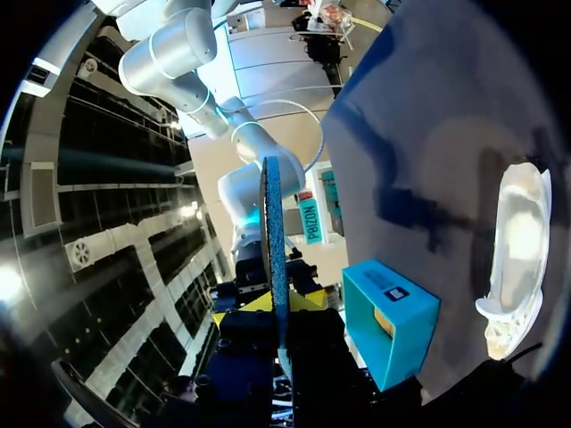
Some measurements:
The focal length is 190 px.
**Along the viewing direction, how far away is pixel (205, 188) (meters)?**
Maybe 2.028m.

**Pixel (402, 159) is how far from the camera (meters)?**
The camera is 0.376m from pixel (402, 159).

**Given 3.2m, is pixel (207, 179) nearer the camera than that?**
yes

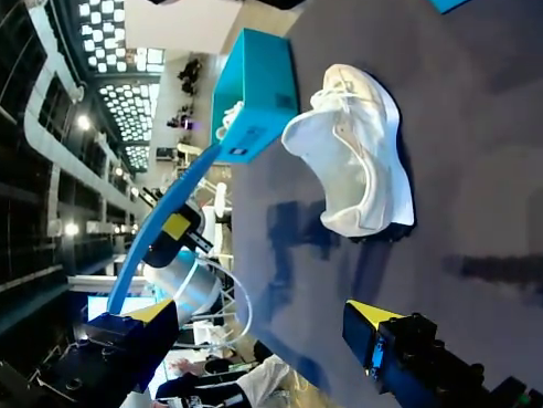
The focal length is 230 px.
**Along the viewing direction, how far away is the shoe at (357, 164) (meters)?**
Maybe 0.262m.

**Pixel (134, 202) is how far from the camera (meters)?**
The camera is 6.722m from pixel (134, 202).

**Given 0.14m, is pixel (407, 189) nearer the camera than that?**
no

